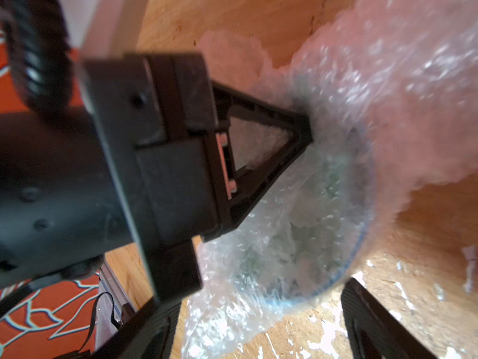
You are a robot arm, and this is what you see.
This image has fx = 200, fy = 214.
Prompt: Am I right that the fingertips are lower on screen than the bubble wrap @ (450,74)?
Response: yes

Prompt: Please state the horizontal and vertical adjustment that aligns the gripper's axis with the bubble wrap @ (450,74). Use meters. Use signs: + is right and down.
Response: (0.099, -0.086)

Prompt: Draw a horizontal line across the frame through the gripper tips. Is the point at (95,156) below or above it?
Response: above

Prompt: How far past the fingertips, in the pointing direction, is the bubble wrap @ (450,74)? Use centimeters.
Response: 5.6

